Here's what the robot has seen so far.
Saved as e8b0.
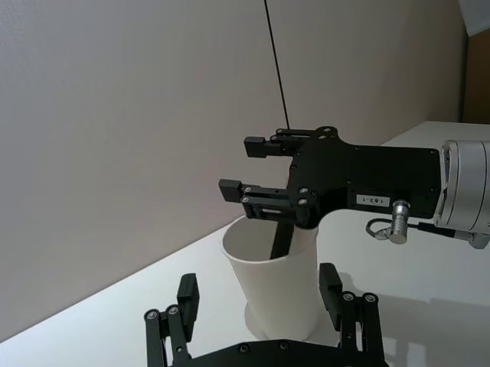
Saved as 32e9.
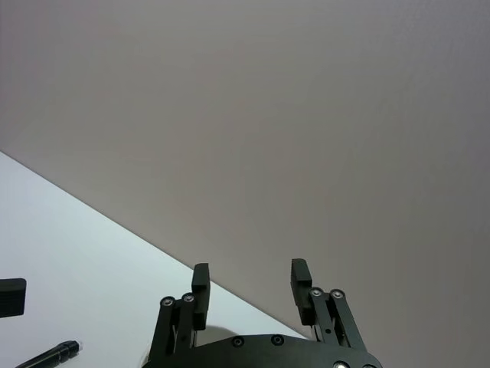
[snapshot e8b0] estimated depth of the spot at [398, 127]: 716 millimetres.
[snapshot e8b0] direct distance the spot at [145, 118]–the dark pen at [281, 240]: 262 millimetres.
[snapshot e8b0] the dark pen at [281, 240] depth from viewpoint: 272 millimetres.
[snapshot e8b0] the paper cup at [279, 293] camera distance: 254 millimetres.
